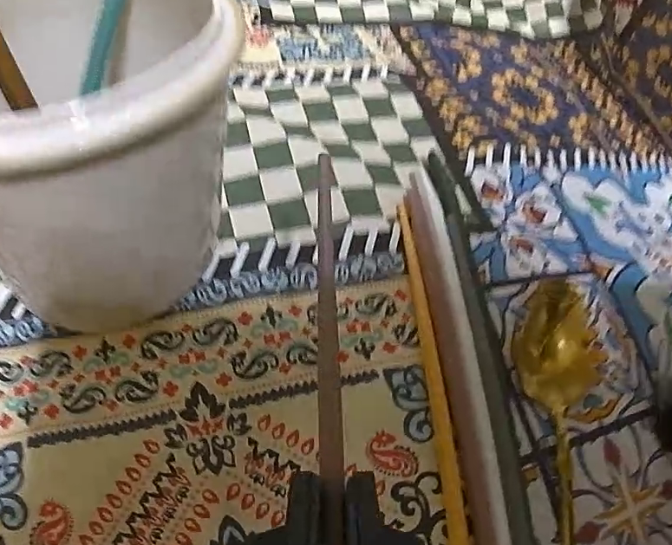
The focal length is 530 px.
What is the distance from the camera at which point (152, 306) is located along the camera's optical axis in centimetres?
16.4

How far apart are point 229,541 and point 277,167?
5.63 inches

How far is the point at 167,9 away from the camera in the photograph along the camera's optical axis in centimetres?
13.5

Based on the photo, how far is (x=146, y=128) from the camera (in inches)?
4.04

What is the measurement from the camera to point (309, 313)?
0.597 ft

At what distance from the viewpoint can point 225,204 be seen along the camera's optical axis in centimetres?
20.2

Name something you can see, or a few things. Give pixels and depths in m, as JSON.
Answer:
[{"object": "white cup", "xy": [93, 179], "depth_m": 0.107}, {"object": "brown chopstick", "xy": [327, 318], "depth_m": 0.155}]

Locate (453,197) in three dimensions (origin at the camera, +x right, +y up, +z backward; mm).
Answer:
(49, 32, -219)

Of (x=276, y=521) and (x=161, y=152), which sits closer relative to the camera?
(x=161, y=152)

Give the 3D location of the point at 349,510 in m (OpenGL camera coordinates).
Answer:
(0.003, -0.048, -0.100)

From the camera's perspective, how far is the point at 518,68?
30.3 cm

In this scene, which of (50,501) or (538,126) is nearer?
(50,501)

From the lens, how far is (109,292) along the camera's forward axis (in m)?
0.148

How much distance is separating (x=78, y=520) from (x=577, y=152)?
0.284 metres

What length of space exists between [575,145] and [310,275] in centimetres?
17.7

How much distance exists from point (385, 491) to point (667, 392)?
5.25 inches

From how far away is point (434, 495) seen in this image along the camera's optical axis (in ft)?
0.507

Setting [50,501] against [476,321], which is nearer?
[50,501]
